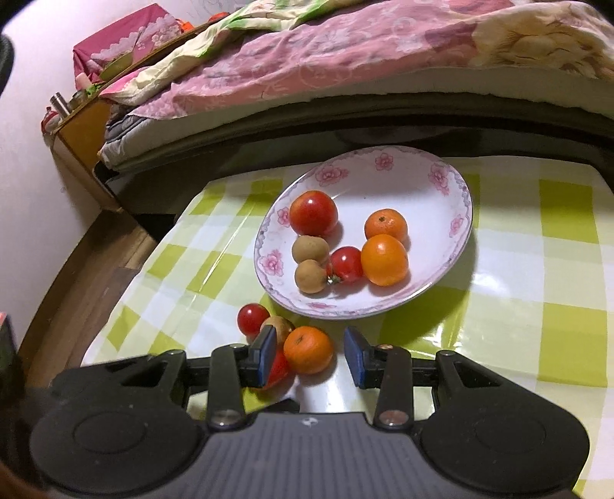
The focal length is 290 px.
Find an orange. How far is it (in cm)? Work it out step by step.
Pixel: (384, 260)
Endpoints: (378, 234), (390, 285)
Size in pixels = √((390 - 378)² + (285 - 234)²) = 52 px
Actual size ≈ 3.6 cm
Distance from the camera = focal length × actual size / size in pixels = 290 × 3.6 / 52 = 20.1 cm
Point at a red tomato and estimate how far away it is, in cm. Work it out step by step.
Pixel: (314, 215)
Endpoints: (289, 210), (337, 215)
Size in pixels = √((337 - 289)² + (215 - 210)²) = 48 px
Actual size ≈ 4.2 cm
Distance from the camera = focal length × actual size / size in pixels = 290 × 4.2 / 48 = 25.4 cm
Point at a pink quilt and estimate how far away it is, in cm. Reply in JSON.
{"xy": [382, 38], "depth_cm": 17.2}
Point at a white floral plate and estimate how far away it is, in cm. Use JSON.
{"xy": [408, 180], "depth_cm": 24.6}
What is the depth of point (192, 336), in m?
0.260
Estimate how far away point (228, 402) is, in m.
0.063
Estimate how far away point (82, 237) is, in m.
1.257
